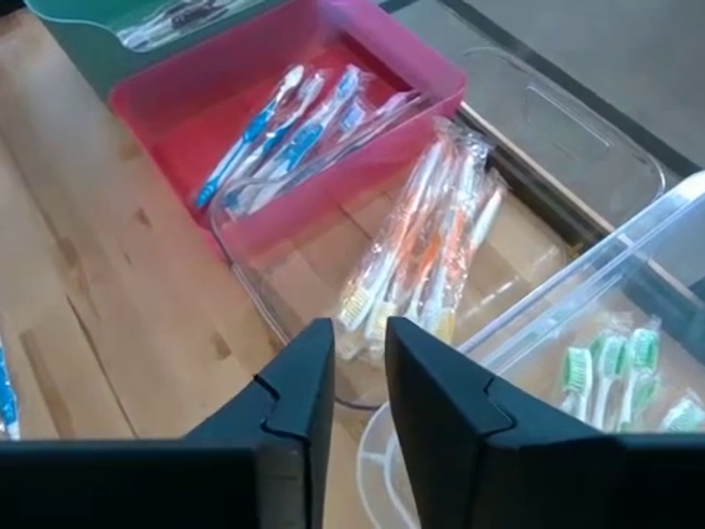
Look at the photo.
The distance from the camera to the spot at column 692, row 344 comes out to 13.9 inches.
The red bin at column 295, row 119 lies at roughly 17.5 inches from the camera.
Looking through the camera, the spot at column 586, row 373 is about 12.5 inches away.
